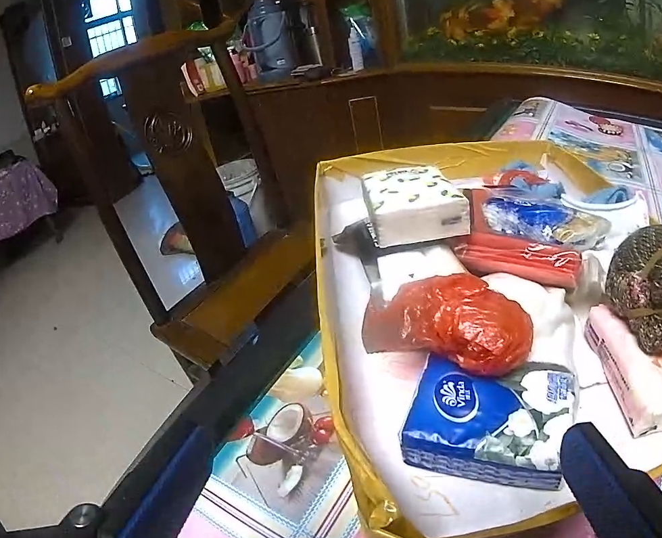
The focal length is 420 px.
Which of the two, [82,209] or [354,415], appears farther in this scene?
[82,209]

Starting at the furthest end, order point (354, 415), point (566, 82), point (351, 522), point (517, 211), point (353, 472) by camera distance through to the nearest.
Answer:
point (566, 82) > point (517, 211) > point (354, 415) > point (351, 522) > point (353, 472)

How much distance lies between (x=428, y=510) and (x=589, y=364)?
0.12 metres

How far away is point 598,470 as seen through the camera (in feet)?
0.25

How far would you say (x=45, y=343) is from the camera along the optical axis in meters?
1.77

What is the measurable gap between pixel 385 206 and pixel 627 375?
0.514 ft

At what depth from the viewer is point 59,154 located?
10.592ft

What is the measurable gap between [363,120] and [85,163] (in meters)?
1.12

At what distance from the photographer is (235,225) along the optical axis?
2.912 feet

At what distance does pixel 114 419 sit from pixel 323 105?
4.487ft

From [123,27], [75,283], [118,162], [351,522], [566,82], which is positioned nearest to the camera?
[351,522]

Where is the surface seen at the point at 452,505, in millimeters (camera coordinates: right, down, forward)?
(50, 102, 153)

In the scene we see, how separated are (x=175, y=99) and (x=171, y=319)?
439 millimetres

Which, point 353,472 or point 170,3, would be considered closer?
point 353,472

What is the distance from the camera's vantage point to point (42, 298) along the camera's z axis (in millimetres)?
2182

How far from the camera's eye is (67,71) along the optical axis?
2.65 metres

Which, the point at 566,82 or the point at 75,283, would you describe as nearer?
the point at 566,82

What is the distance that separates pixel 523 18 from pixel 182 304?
1.33 m

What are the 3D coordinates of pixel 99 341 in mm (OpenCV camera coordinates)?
(-1076, 303, 1680)

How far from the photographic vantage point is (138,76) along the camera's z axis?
66.5 cm

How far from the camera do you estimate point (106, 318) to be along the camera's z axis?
1818mm

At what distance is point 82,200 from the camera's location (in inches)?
131.57

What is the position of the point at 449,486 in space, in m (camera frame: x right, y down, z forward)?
(0.050, 0.096, 0.161)
